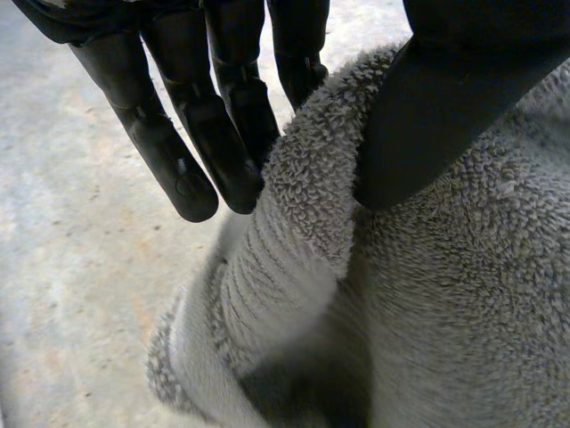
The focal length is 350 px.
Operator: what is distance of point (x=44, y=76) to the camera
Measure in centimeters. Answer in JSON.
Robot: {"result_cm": 77.1}
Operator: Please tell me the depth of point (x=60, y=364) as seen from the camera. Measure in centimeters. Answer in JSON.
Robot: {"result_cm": 50.7}
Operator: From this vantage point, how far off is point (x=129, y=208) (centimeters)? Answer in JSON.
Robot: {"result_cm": 60.7}
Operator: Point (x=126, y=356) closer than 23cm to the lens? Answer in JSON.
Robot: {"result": false}
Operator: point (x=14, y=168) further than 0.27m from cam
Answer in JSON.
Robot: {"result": true}
